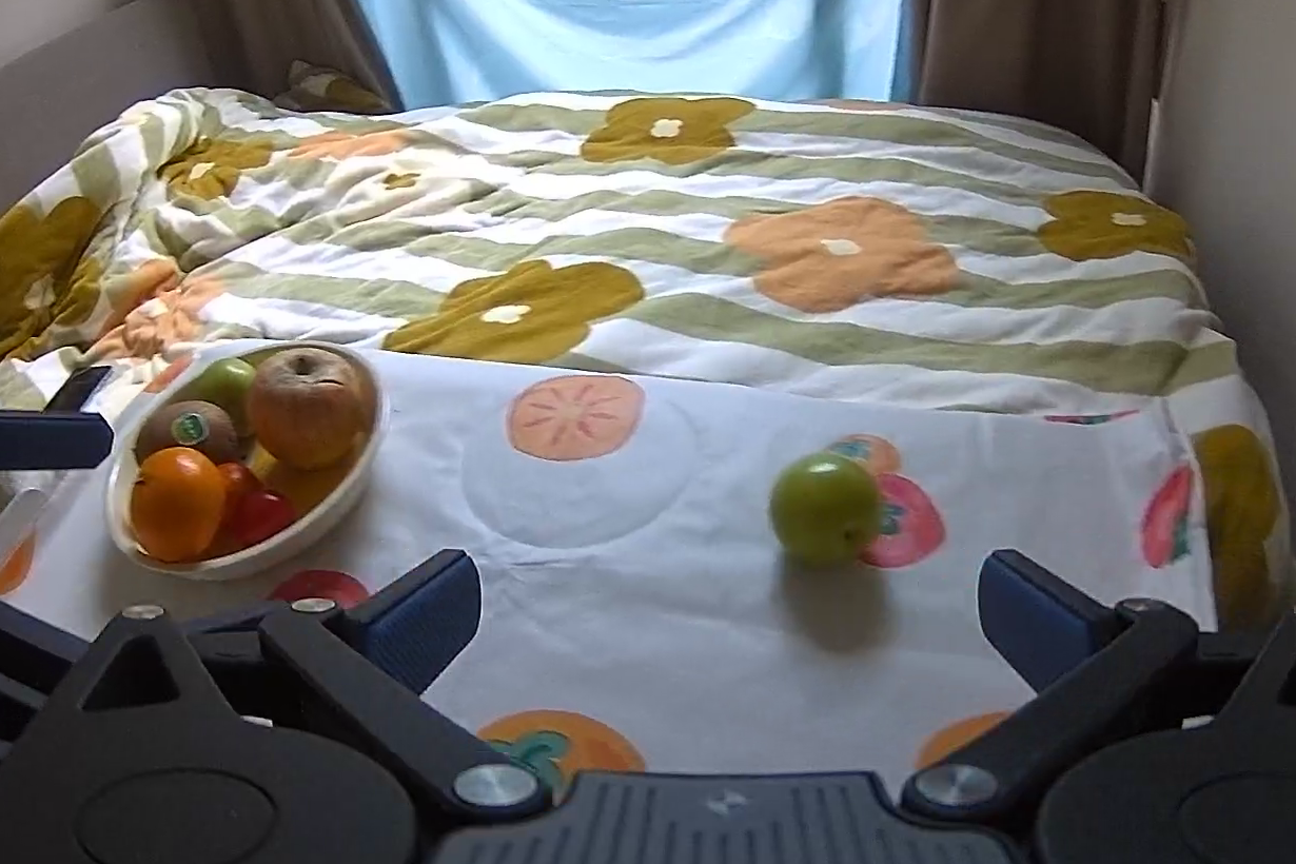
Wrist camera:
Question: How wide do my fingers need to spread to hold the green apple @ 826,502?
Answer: ~5.3 cm

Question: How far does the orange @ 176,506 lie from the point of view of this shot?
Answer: ~32.4 cm

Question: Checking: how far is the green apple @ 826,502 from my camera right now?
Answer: ~35.2 cm

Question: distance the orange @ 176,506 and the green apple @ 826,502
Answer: ~32.5 cm

